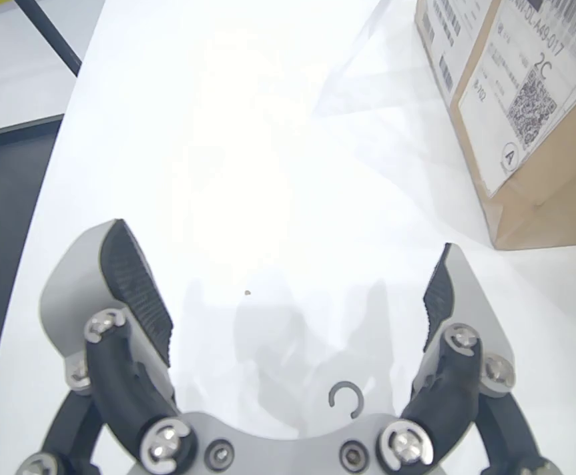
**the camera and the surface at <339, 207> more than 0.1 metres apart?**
yes

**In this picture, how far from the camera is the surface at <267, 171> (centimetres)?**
23.5 centimetres

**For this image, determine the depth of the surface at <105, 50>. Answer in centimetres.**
32.6 centimetres

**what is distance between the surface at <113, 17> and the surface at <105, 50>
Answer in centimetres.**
6.1 centimetres

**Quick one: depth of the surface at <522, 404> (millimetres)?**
156 millimetres

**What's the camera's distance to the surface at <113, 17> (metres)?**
0.352 metres

